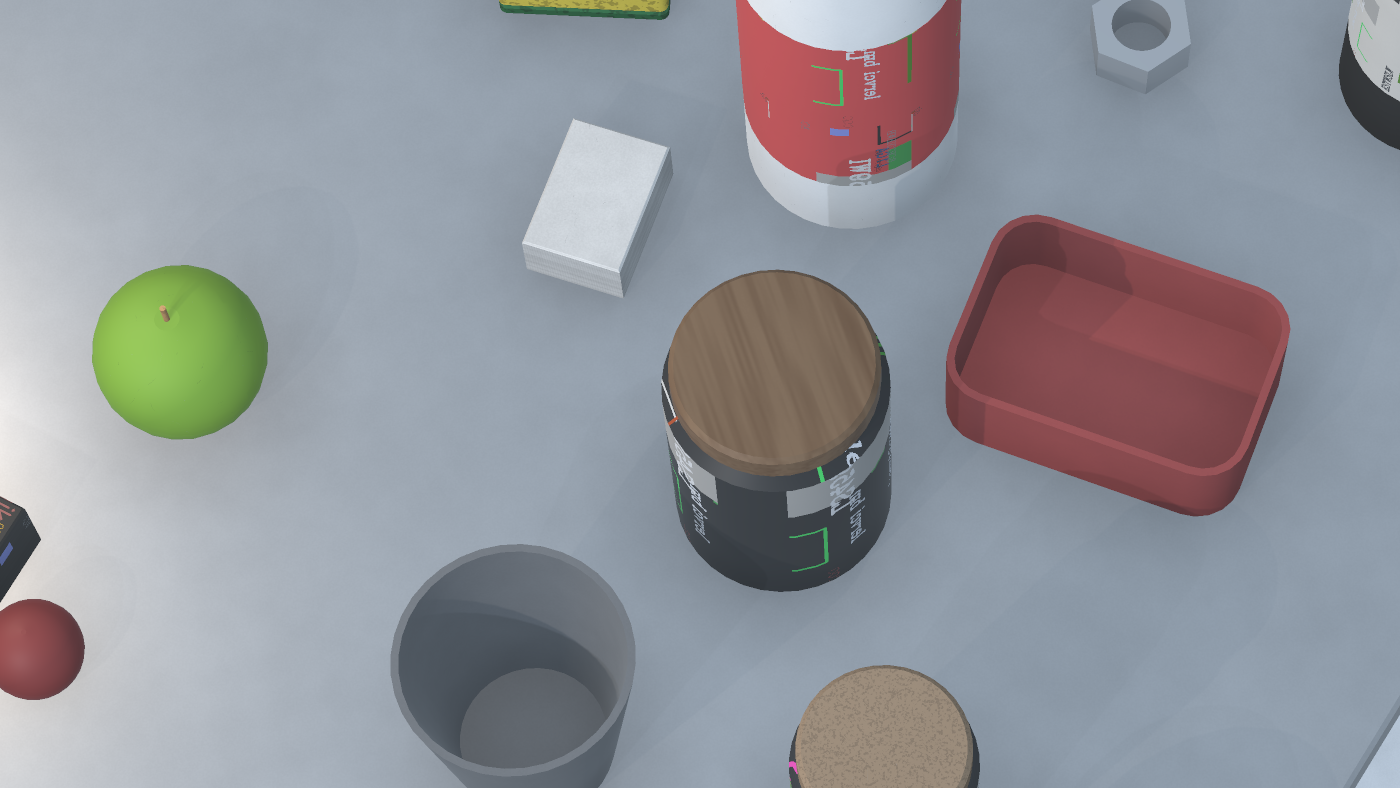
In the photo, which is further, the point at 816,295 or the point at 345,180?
the point at 345,180

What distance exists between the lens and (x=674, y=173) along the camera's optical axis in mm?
1688

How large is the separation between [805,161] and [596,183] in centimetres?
9.1

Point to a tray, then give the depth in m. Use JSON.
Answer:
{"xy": [1115, 364], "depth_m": 1.642}

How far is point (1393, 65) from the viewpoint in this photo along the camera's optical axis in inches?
63.82

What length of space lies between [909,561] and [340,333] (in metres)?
0.254

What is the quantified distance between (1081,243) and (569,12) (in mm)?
248

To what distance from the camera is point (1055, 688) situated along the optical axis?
1591 mm

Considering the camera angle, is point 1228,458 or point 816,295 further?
point 1228,458

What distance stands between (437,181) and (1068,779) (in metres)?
0.366

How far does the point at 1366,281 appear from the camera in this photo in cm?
165.4

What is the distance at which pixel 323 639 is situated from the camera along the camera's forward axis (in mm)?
1613

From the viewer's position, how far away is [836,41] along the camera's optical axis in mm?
1526

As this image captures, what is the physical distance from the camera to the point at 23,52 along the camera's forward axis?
67.93 inches

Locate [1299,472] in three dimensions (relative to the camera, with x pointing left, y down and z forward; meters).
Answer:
(-0.240, 0.031, 1.623)

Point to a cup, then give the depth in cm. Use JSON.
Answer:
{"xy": [516, 668], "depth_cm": 159.9}

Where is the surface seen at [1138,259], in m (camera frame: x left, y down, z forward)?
(-0.175, -0.054, 1.621)

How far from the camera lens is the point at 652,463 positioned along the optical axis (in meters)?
1.637
